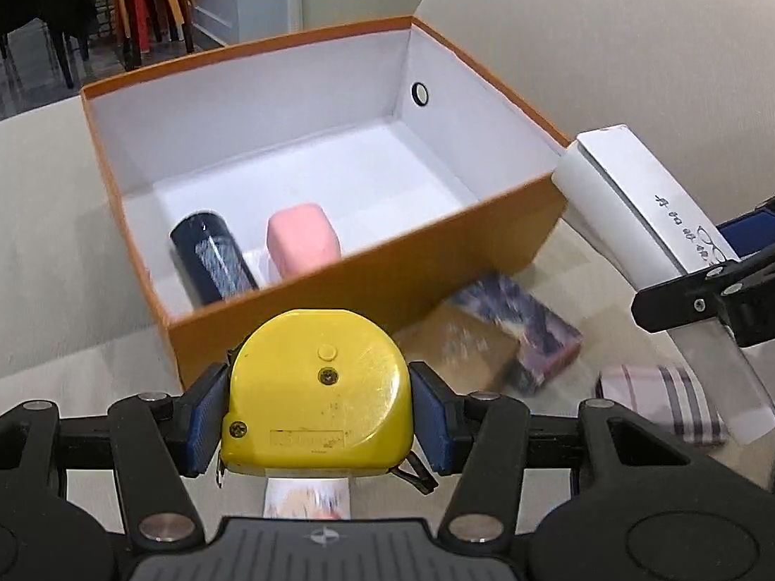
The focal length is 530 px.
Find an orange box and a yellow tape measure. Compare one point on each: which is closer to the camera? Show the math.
Orange box: at (362, 286), depth ≈ 27.4 cm
Yellow tape measure: at (319, 395), depth ≈ 12.3 cm
Compare the depths: 12.3 < 27.4
Closer to the camera: yellow tape measure
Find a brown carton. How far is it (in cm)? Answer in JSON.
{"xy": [470, 353], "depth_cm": 27.9}
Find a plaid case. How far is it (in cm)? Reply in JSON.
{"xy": [662, 401], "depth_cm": 26.9}
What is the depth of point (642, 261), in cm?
18.4
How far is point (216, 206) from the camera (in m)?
0.41
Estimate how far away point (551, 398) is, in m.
0.30
